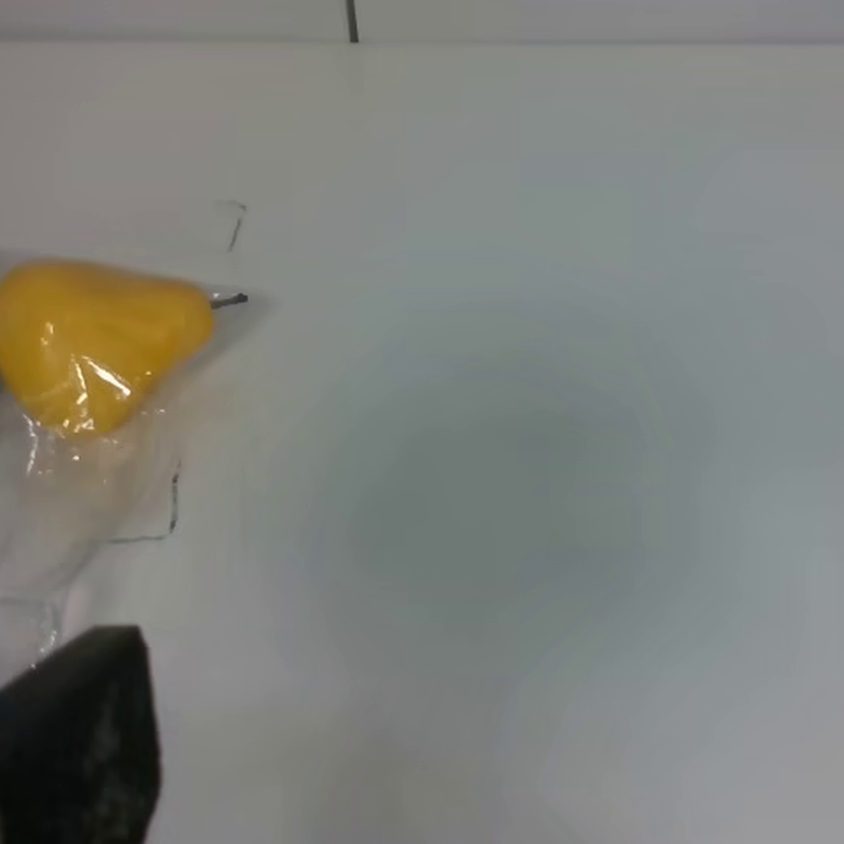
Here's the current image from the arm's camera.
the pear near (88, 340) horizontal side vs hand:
Left.
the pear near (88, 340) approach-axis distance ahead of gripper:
0.366 m.
